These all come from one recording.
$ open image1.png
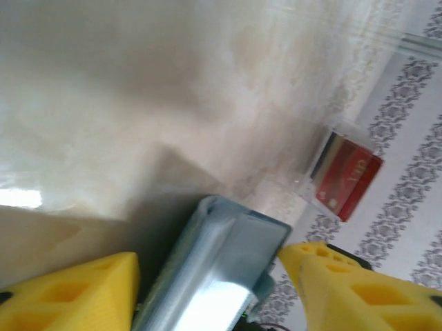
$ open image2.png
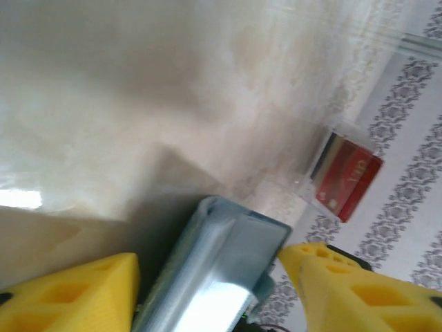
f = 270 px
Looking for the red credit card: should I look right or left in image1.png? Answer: right
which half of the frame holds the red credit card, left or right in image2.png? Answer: right
